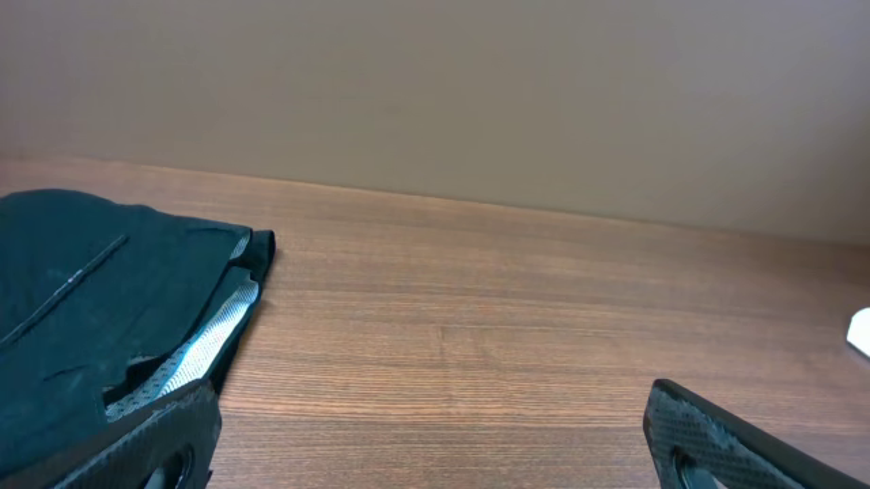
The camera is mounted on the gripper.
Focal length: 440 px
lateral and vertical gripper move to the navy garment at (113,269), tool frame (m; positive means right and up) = [-0.242, -0.089]
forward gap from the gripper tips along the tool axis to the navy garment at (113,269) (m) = 0.215
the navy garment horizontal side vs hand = left
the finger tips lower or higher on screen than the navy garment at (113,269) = lower
